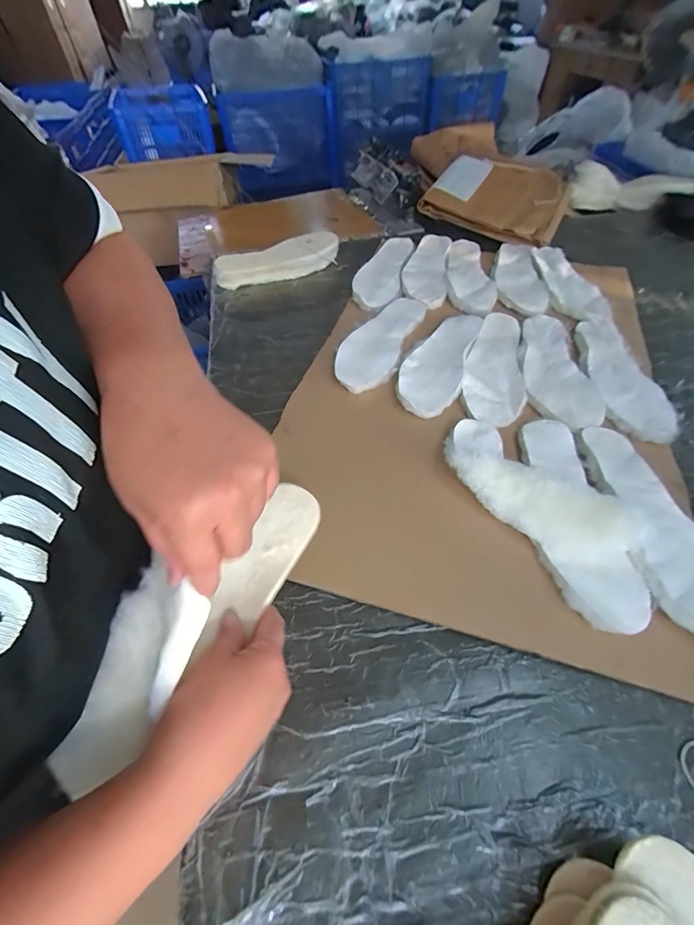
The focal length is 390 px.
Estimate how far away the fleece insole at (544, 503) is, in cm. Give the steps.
Endpoints: (444, 444), (633, 548)
True size ≈ 23.9 cm
Size in pixels = √((633 - 444)² + (548 - 444)²) = 216 px
Depth = focal length · true size / size in pixels = 390 · 23.9 / 216 = 43.2 cm
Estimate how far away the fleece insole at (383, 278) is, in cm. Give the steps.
Endpoints: (413, 243), (358, 305)
True size ≈ 16.2 cm
Size in pixels = √((413 - 358)² + (305 - 243)²) = 83 px
Depth = focal length · true size / size in pixels = 390 · 16.2 / 83 = 76.1 cm
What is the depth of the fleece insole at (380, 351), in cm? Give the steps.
Endpoints: (421, 303), (341, 384)
True size ≈ 18.7 cm
Size in pixels = √((421 - 341)² + (384 - 303)²) = 114 px
Depth = focal length · true size / size in pixels = 390 · 18.7 / 114 = 64.0 cm
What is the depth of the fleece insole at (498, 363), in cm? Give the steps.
Endpoints: (494, 312), (494, 427)
True size ≈ 17.5 cm
Size in pixels = 427 - 312 = 115 px
Depth = focal length · true size / size in pixels = 390 · 17.5 / 115 = 59.3 cm
